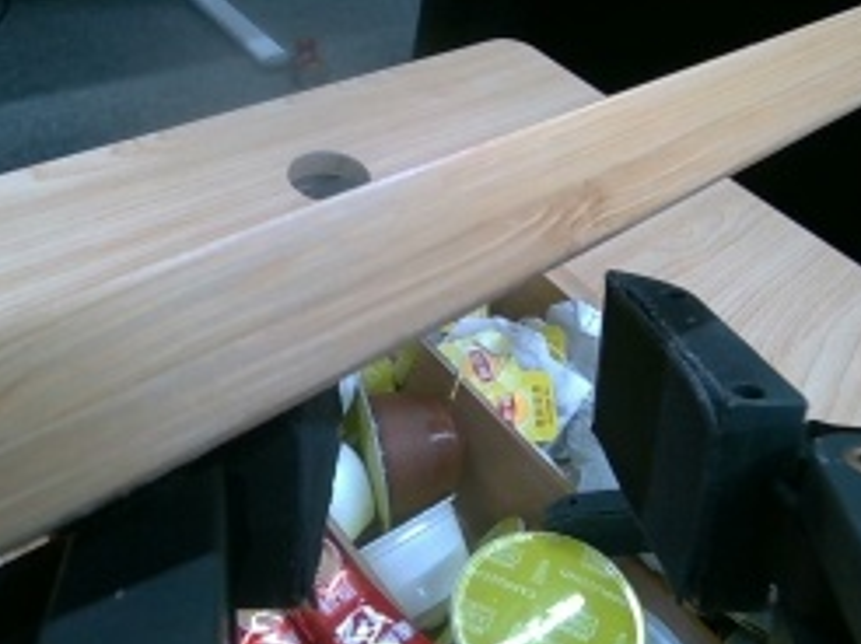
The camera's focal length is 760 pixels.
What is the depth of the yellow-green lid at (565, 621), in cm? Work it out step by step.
Real span ≈ 5.3 cm
Opposite edges: (453, 621), (642, 621)
Span in the image = 642 - 453 = 189 px
Depth = focal length · real span / span in the image = 760 · 5.3 / 189 = 21.3 cm
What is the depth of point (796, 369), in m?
0.407
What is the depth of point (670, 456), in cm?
8.2
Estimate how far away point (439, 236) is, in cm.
7.4
